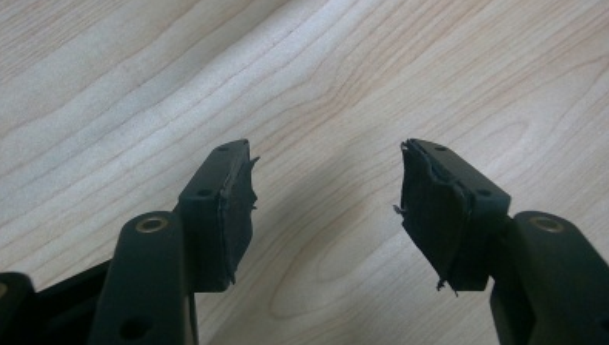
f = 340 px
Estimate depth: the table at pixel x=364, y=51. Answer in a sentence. I'd estimate 0.134 m.
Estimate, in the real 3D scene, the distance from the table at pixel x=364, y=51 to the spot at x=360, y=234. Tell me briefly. Straight line: 0.073 m.
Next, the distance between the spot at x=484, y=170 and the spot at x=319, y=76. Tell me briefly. Approximately 0.076 m.
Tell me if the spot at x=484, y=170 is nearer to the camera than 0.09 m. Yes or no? no
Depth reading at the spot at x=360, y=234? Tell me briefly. Approximately 0.128 m.
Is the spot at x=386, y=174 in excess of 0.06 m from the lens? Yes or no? yes
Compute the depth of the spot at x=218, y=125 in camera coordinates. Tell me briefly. Around 0.129 m.
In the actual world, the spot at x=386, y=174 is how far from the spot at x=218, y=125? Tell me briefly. About 0.068 m apart.
